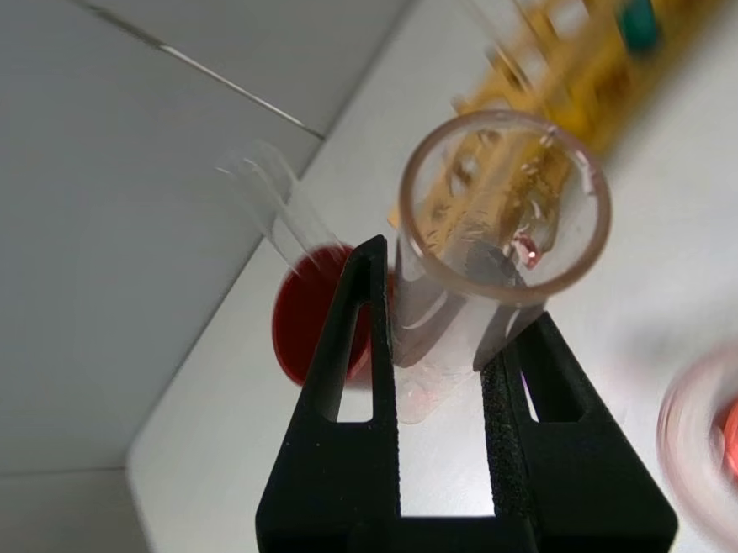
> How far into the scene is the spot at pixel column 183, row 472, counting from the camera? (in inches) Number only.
19.7
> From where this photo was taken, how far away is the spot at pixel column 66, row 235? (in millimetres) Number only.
400
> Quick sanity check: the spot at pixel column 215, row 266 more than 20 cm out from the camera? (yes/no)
Yes
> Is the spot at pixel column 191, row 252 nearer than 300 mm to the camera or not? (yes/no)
No
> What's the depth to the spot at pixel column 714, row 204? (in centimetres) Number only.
26.8
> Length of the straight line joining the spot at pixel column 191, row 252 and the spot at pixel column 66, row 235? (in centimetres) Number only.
9.6
